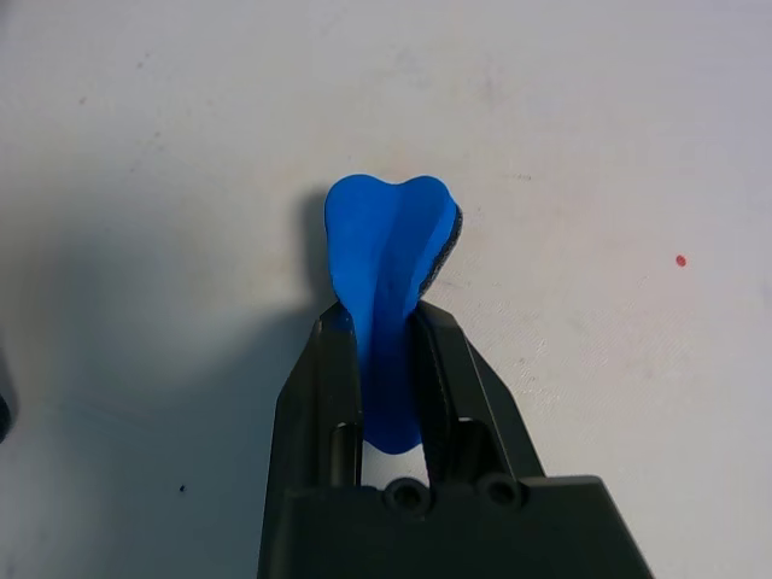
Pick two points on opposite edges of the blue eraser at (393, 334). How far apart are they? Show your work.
True size ≈ 7.5 cm
Edges: (393, 183), (393, 454)
Size in pixels = 454 - 183 = 271 px
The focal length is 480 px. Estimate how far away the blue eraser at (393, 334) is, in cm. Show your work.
Distance from the camera = focal length * true size / size in pixels = 480 * 7.5 / 271 = 13.3 cm
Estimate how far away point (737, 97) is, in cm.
17.3
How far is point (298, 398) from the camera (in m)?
0.09
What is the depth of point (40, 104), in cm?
16.3
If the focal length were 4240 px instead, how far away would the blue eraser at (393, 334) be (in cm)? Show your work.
Distance from the camera = focal length * true size / size in pixels = 4240 * 7.5 / 271 = 117.3 cm
